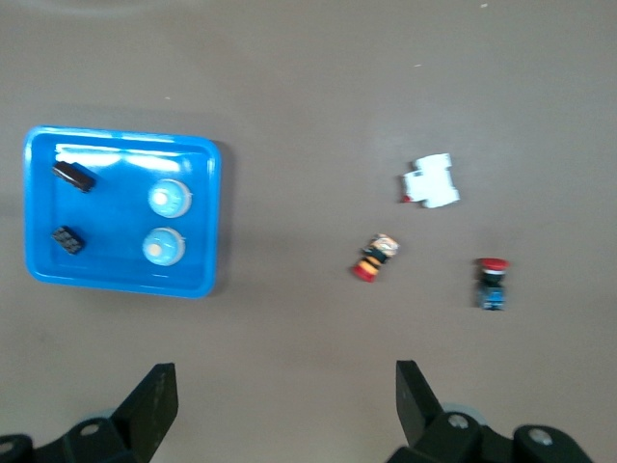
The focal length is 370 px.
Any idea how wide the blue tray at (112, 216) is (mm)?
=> My estimate is 333 mm.
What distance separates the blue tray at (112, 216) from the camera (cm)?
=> I'd estimate 64 cm.
